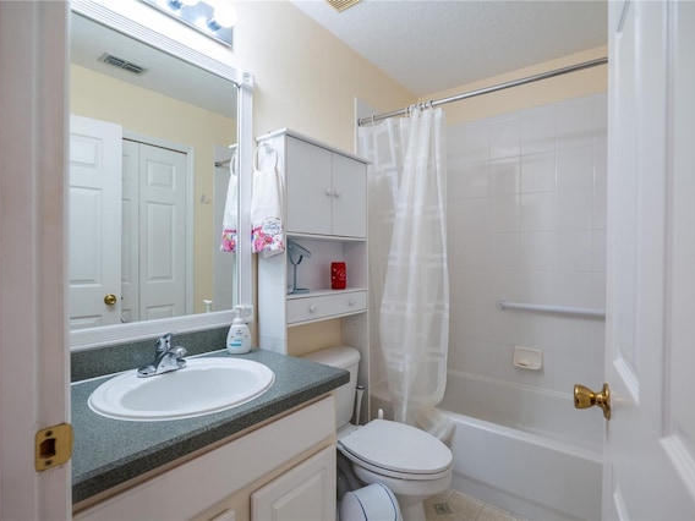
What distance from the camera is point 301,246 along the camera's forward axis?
1.68 metres

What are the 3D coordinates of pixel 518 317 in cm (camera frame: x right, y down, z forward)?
(114, 38, 222)

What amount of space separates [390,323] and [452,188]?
1.22m

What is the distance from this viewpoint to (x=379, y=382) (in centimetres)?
206

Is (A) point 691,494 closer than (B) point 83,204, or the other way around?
(A) point 691,494

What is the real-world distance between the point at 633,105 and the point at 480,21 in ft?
5.16

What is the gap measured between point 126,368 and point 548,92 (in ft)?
8.72

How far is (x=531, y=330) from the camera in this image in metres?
2.18

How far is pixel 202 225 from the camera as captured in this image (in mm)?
1327

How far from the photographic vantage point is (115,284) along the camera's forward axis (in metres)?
1.10

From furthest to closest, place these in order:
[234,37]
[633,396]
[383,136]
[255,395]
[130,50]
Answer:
[383,136], [234,37], [130,50], [255,395], [633,396]

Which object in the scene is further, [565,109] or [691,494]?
[565,109]

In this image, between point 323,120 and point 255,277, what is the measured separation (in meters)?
0.95

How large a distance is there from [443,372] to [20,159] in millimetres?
1827

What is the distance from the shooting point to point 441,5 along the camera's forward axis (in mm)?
1633

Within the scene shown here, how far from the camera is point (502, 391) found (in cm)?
223

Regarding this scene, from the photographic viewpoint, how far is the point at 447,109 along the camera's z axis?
250cm

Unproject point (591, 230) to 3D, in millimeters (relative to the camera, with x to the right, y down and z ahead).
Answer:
(1463, -179, 1996)

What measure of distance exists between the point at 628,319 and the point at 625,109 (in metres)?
0.38

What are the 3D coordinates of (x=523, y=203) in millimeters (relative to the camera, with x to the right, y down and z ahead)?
(1167, -377, 2214)

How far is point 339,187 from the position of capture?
1.64m

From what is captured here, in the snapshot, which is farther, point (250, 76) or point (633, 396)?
point (250, 76)

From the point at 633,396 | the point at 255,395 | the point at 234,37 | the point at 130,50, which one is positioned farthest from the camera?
the point at 234,37
